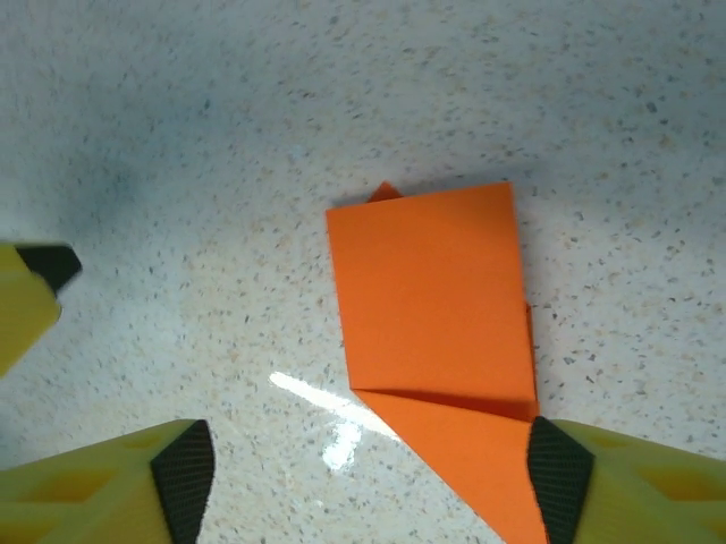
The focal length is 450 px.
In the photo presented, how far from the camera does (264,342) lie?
0.823 ft

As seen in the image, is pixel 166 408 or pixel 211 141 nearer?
pixel 211 141

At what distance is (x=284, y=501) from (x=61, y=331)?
19.1 centimetres

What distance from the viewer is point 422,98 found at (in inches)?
8.43

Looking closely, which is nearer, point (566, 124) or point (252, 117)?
point (566, 124)

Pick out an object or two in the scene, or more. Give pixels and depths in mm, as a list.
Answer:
- paper (431, 299): 207 mm

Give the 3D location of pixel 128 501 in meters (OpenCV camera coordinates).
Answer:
(-0.034, 0.032, 0.063)

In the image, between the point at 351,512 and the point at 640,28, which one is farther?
the point at 351,512

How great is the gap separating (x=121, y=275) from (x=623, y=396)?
28.7 cm

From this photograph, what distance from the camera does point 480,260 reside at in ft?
0.64

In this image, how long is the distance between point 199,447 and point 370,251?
0.466 ft

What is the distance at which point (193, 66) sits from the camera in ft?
0.83

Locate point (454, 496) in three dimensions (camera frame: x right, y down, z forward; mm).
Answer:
(45, 111, 222)

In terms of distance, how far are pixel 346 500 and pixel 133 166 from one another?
0.23m

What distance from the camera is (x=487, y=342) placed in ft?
0.65

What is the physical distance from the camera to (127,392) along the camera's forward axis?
286 mm

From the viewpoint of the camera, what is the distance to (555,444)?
8.2 cm

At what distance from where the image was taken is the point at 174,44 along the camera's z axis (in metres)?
0.26
